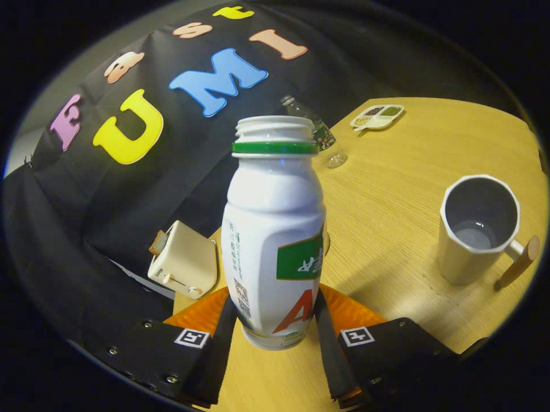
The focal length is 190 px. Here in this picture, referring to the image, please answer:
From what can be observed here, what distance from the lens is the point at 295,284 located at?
84 millimetres

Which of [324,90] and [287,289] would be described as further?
[324,90]

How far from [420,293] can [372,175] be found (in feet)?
0.864

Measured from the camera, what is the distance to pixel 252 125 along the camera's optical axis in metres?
0.074

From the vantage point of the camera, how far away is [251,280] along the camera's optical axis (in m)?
0.083

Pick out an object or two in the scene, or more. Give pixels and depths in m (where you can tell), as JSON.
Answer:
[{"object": "orange coaster", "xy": [353, 312], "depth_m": 0.089}, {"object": "cup", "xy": [474, 229]}]

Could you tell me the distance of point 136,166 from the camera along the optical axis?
55.6cm

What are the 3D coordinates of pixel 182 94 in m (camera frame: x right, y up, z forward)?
(-0.357, 0.496, 0.532)

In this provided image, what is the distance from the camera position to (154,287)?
0.721 metres

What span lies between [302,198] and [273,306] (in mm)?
69

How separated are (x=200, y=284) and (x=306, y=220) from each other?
403 mm

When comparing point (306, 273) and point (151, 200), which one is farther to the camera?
point (151, 200)

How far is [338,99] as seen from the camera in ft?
2.278

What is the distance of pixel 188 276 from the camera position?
1.166ft

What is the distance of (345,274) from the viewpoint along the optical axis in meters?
0.232

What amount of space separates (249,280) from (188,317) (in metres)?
0.051

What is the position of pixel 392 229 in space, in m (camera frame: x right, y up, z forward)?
(0.167, -0.036, 0.228)
